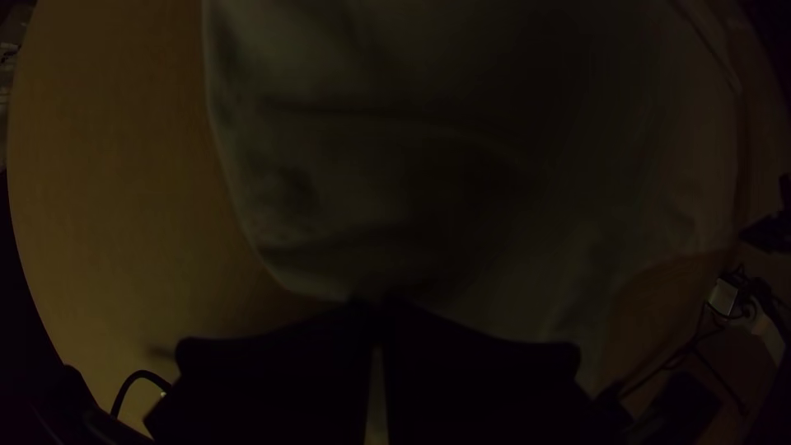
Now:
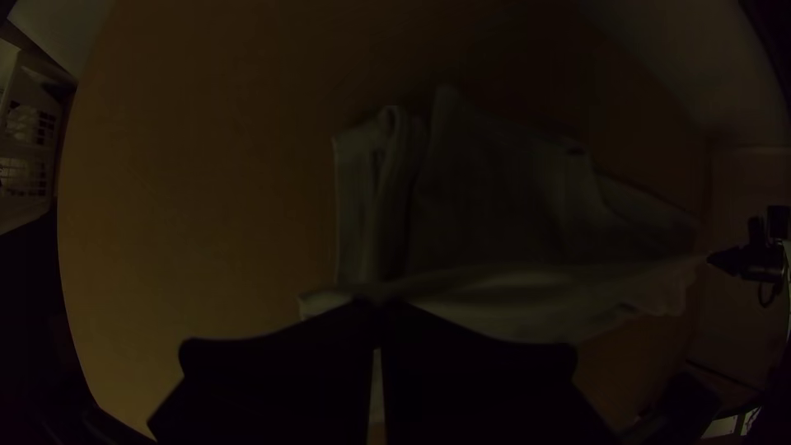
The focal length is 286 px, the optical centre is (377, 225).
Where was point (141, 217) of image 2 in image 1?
out of view
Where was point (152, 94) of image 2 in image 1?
out of view
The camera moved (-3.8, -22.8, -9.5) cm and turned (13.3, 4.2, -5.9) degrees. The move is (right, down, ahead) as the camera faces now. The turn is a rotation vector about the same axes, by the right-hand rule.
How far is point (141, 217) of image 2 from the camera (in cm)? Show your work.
Match in image 1: out of view, so can't triangulate
Depth by eye ≈ 17.5 cm
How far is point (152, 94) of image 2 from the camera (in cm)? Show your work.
Match in image 1: out of view, so can't triangulate
Depth by eye ≈ 17.2 cm
